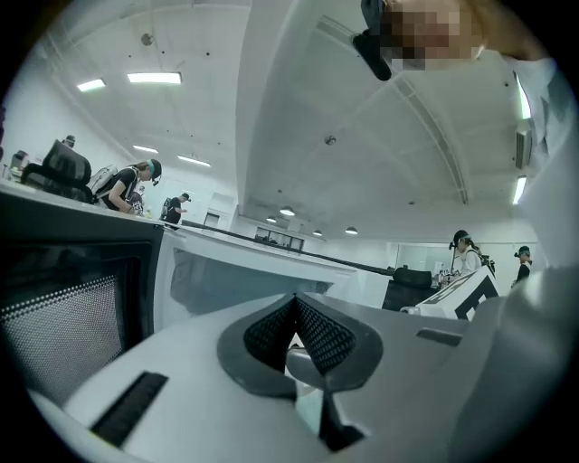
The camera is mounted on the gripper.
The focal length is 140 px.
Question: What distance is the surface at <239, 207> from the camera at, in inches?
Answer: About 210.8in

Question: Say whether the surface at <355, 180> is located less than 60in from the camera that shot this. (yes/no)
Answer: No

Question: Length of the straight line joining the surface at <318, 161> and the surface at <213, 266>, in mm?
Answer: About 3502mm

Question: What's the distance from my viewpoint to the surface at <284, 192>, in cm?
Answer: About 507.2cm

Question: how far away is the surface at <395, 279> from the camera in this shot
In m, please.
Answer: About 1.008m

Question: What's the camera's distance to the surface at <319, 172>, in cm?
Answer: About 362.4cm

